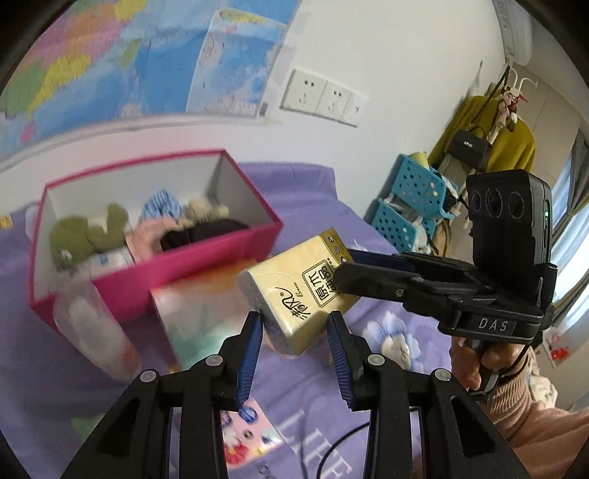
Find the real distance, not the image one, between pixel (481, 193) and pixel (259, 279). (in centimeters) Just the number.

18

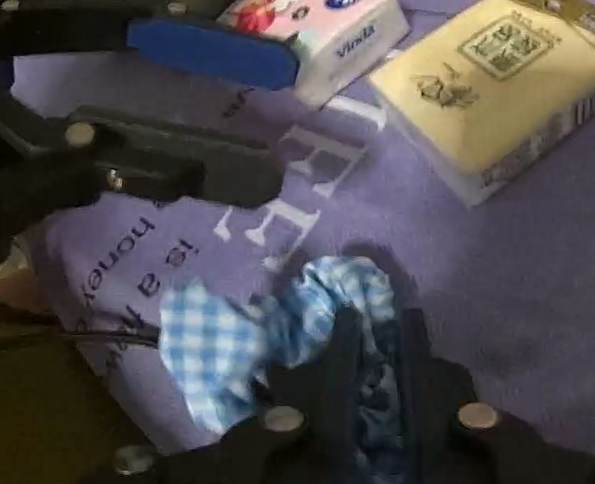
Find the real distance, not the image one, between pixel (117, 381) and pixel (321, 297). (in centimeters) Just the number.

9

